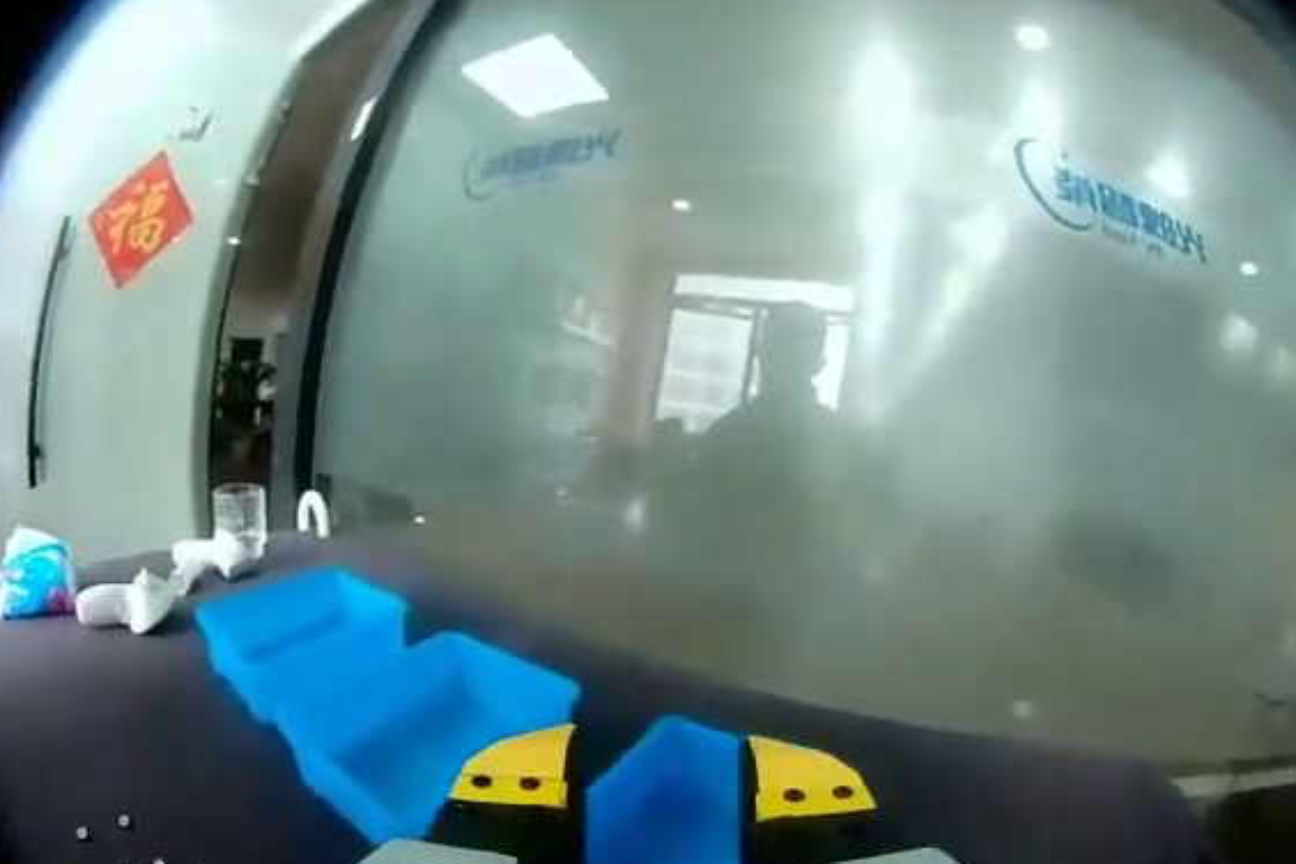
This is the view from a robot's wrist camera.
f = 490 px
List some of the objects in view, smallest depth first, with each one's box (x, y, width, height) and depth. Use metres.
blue plastic bin: [278, 632, 301, 211], 0.243 m
blue plastic bin: [195, 570, 212, 152], 0.302 m

